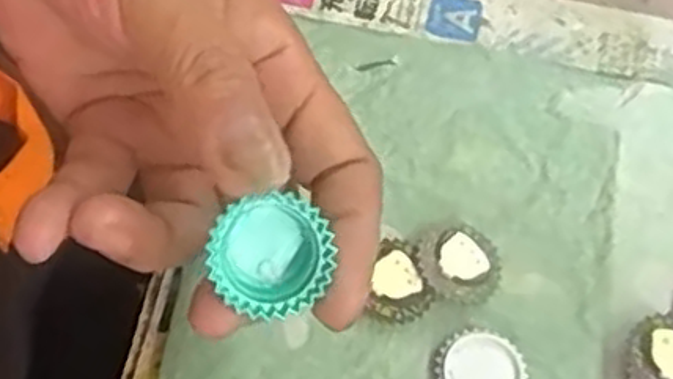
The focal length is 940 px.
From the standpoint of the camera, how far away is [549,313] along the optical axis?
0.32m

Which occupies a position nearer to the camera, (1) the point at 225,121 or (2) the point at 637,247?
(1) the point at 225,121

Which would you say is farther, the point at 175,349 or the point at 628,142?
the point at 628,142

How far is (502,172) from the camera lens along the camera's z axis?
336mm

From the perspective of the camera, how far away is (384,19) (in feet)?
1.18

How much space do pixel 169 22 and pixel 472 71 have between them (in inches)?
5.92

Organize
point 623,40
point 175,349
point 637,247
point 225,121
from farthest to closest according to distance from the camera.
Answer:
point 623,40, point 637,247, point 175,349, point 225,121

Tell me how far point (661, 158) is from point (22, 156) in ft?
0.81

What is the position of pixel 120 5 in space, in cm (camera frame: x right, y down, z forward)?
(-5.6, -4.8, 23.7)

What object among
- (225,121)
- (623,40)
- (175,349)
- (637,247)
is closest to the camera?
(225,121)

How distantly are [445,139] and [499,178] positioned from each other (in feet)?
0.08

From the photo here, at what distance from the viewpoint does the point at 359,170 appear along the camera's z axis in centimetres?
26.1

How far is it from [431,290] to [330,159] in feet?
0.23

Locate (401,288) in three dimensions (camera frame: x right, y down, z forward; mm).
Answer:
(21, 32, 308)

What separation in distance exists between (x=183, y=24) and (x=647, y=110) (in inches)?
7.55

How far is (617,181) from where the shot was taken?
338mm

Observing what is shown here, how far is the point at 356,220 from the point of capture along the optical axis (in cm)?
25.0

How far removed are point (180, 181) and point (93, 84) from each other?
40mm

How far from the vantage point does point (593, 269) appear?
1.063 ft

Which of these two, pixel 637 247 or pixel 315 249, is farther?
pixel 637 247

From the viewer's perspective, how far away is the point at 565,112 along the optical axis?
0.35m

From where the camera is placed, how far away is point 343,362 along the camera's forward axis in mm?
302

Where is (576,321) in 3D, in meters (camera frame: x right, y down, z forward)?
(0.078, 0.043, 0.316)
